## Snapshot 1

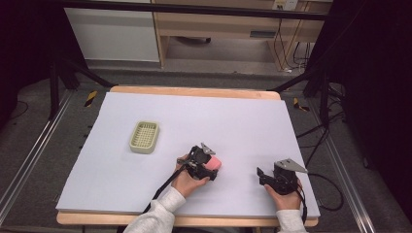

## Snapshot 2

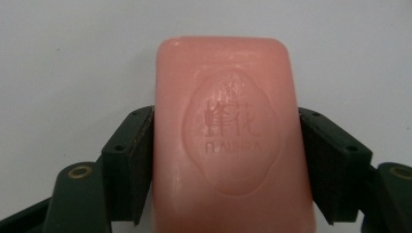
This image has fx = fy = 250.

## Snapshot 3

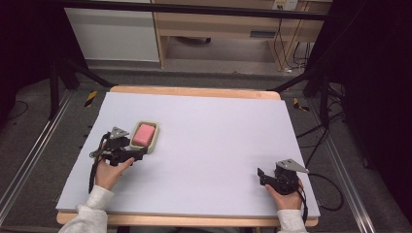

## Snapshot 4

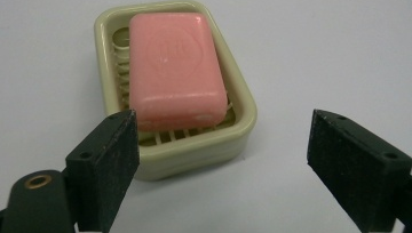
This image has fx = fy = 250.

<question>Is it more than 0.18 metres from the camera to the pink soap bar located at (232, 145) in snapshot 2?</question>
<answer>No.</answer>
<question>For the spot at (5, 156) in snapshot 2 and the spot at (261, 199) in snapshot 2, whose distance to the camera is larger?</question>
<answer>The spot at (5, 156) in snapshot 2.</answer>
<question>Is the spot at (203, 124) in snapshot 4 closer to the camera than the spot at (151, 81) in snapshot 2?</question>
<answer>No.</answer>
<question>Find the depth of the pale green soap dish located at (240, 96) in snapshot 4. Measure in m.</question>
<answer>Around 0.153 metres.</answer>
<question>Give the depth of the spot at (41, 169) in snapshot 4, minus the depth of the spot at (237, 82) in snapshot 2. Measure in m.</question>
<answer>0.062 metres.</answer>
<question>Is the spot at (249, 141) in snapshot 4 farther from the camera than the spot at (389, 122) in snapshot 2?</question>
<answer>Yes.</answer>
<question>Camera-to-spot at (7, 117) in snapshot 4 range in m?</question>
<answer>Around 0.159 metres.</answer>
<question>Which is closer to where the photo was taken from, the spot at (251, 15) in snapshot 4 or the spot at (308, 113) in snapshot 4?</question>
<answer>The spot at (308, 113) in snapshot 4.</answer>
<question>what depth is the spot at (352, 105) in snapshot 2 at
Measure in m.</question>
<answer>Around 0.122 metres.</answer>
